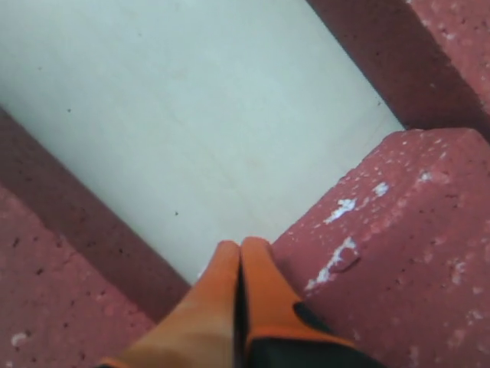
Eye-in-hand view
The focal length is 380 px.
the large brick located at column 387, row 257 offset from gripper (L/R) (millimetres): right: 46
